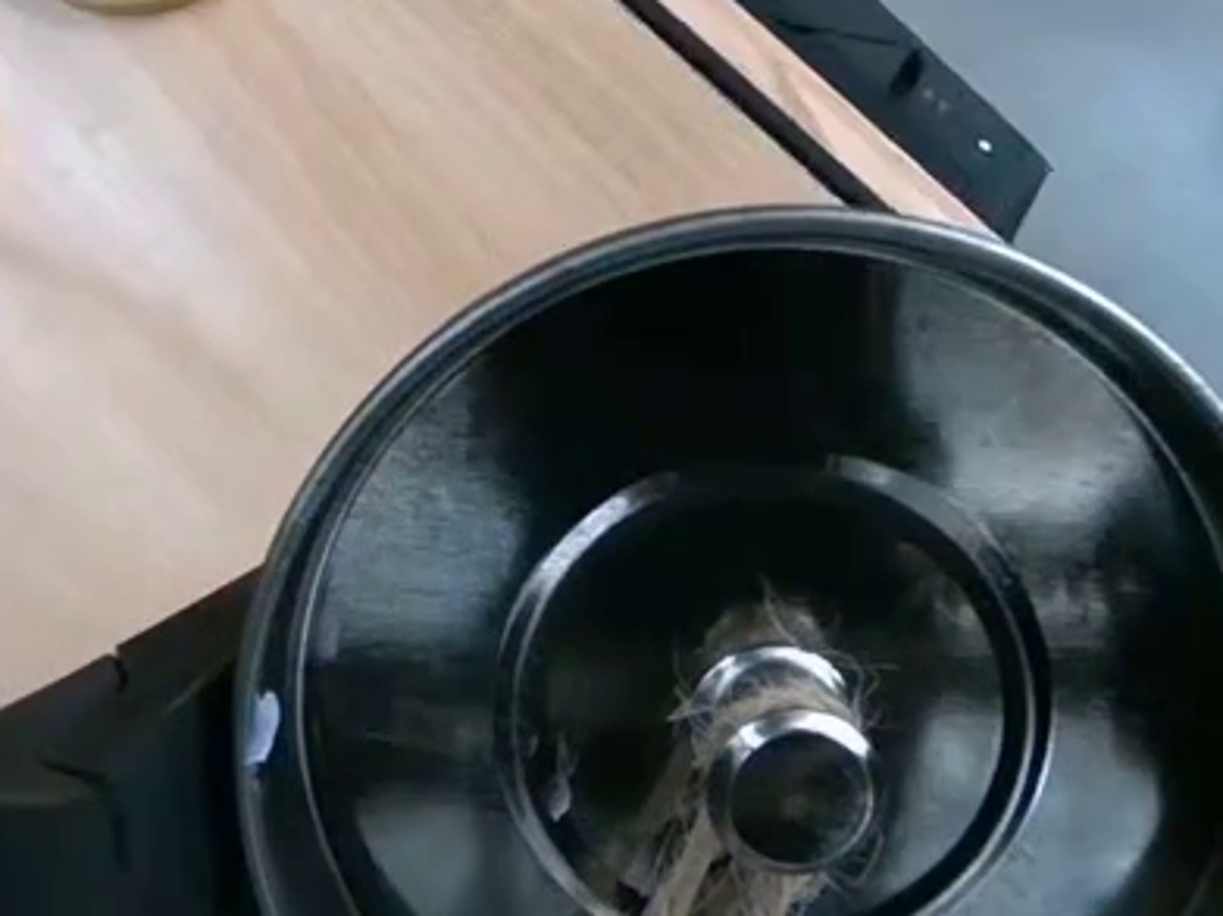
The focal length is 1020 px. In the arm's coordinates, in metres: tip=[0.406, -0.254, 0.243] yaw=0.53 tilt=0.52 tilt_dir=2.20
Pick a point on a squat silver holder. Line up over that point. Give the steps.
Squat silver holder: at (783, 586)
Going straight down, the gripper lands at: (762, 562)
Gap right in the image ≈ 0.000 m
Gap up in the image ≈ -0.001 m
Image right, in the arm's axes = (cos(yaw), sin(yaw)) = (cos(0.53), sin(0.53)) = (0.863, 0.506)
Image up, in the arm's axes = (-sin(yaw), cos(yaw)) = (-0.506, 0.863)
Move = gap right × image right + gap up × image up = 0.000 × (0.863, 0.506) + (-0.001) × (-0.506, 0.863) = (0.001, -0.001) m
New position = tip + move = (0.406, -0.254) + (0.001, -0.001) = (0.407, -0.255) m
Distance to move = √(0.001² + (-0.001)²) = 0.001 m
Lined up to begin with (within 0.02 m)? 0.001 < 0.02, so yes
